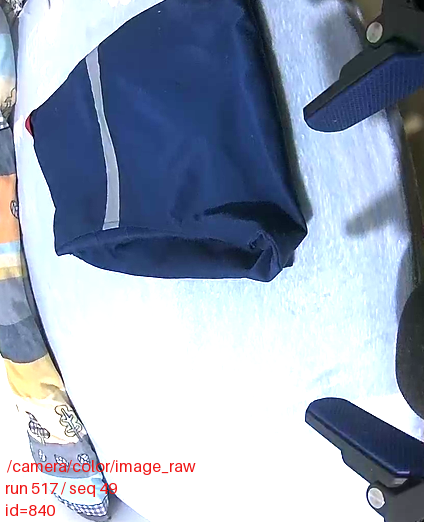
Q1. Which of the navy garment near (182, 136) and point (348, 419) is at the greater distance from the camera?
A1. Farther: the navy garment near (182, 136)

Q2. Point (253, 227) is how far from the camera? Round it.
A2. Roughly 18 centimetres from the viewpoint.

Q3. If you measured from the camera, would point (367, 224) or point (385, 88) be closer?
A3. Point (385, 88), it seems.

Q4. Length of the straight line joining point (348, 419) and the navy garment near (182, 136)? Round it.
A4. Close to 20 centimetres.

